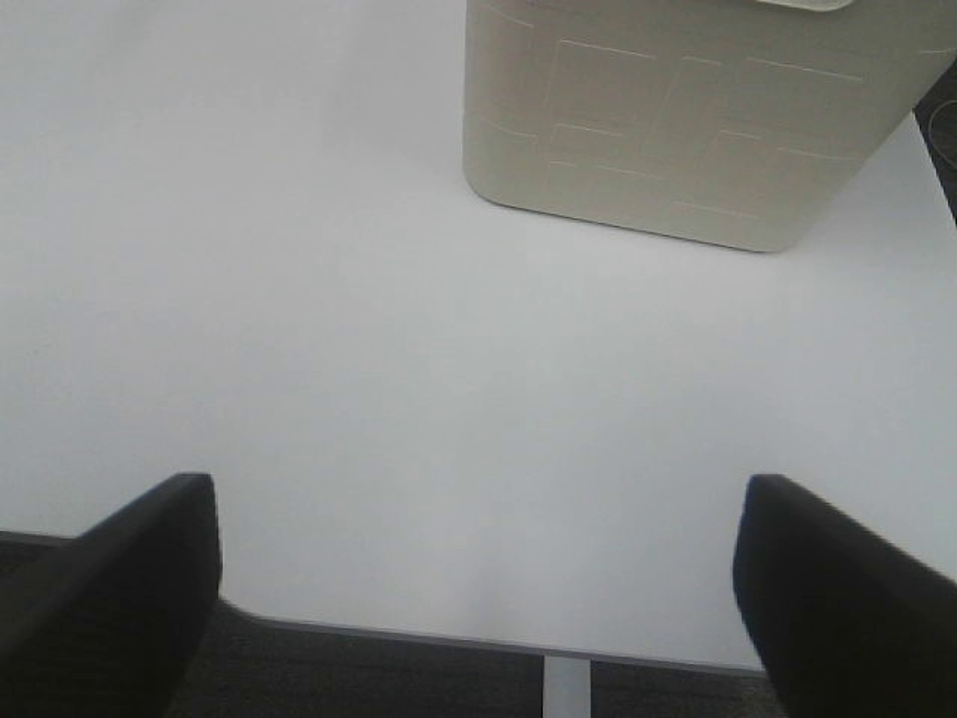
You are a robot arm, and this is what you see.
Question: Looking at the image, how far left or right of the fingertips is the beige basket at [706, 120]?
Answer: Right by 11.3 cm

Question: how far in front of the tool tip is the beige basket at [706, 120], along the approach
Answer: About 26.5 cm

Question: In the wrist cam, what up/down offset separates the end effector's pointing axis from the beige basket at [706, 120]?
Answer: Up by 3.9 cm

